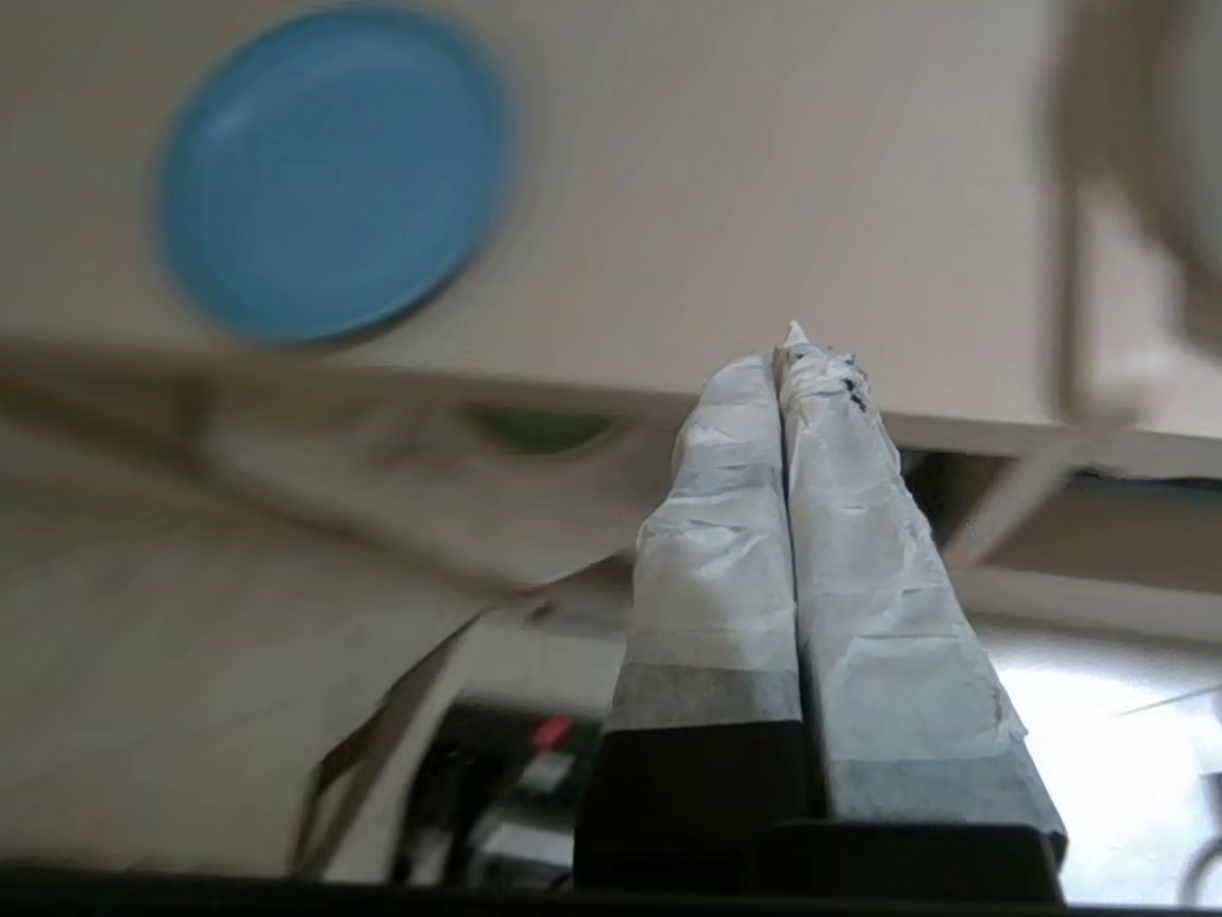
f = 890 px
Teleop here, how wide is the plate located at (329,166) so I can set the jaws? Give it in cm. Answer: roughly 20 cm
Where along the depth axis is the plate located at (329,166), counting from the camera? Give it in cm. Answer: roughly 47 cm
